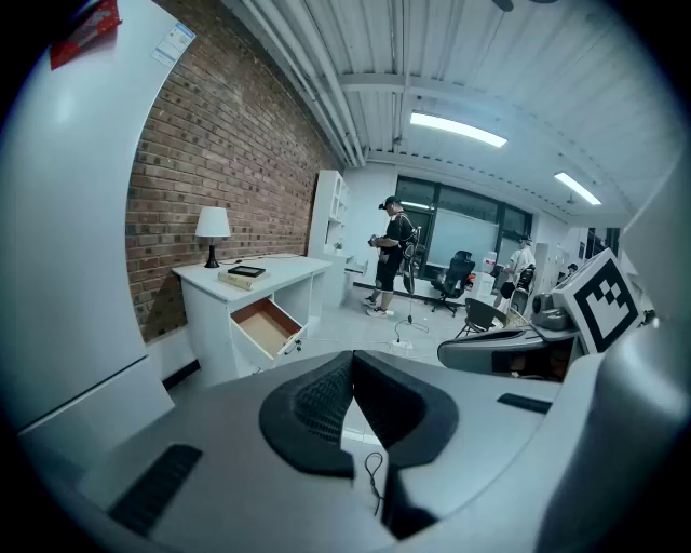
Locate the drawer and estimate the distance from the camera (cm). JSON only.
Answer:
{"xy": [266, 325], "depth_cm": 85.1}

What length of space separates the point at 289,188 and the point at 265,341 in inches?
61.77

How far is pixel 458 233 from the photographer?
128.18 inches

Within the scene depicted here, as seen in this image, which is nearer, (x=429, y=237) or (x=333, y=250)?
(x=333, y=250)

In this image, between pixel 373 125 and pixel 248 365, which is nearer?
pixel 248 365

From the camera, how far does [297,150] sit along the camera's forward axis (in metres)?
1.532

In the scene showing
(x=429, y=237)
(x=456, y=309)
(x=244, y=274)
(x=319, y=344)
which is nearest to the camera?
(x=244, y=274)

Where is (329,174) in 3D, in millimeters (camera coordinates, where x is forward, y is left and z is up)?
(2037, 251, 1369)

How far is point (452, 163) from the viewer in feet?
8.563

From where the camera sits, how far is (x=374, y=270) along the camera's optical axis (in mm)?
3375

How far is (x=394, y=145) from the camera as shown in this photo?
2528 mm

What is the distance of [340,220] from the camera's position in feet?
8.956

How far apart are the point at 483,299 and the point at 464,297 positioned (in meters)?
0.428

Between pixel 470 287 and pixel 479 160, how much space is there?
258.7 cm

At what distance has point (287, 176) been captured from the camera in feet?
5.009

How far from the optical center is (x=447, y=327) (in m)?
2.177

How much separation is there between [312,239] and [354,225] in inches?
51.14

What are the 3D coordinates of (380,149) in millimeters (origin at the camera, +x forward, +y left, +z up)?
(2797, -653, 2507)
